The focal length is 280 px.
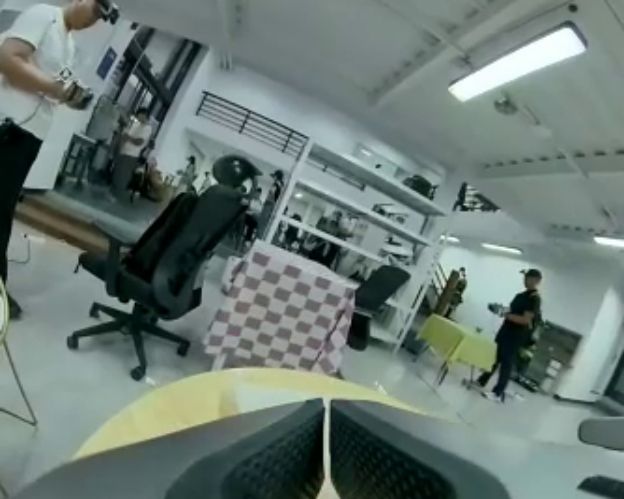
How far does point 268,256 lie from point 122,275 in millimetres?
691

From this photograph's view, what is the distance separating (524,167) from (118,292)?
423.9 centimetres

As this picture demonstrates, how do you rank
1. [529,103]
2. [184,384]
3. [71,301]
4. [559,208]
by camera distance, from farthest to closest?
[559,208]
[529,103]
[71,301]
[184,384]

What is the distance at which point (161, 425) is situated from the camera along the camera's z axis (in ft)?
0.732

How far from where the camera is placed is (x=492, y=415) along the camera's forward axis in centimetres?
232.5

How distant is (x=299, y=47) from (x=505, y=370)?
4.675m

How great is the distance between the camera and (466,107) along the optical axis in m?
2.696

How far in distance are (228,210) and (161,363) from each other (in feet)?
2.970

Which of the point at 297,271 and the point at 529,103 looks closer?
the point at 297,271

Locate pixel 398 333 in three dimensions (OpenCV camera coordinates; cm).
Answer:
(110.0, 106.5, 338.5)

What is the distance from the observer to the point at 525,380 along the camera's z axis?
3.953 metres

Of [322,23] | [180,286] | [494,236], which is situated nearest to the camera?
[180,286]

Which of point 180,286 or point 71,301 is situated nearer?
point 180,286

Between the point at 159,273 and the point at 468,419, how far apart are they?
2693mm

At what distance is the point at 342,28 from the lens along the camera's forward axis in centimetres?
239.1

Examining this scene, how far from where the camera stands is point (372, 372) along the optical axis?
246.0 centimetres

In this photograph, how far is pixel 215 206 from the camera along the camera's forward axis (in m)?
1.187

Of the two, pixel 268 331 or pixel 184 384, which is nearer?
pixel 184 384

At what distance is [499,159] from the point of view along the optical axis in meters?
3.322

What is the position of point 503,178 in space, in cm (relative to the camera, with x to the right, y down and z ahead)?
(258.9, -99.6, 334.1)

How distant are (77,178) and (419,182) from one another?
483.8cm

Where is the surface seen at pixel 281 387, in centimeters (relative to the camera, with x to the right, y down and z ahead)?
(-4.6, 20.2, 38.5)

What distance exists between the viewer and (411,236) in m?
3.213
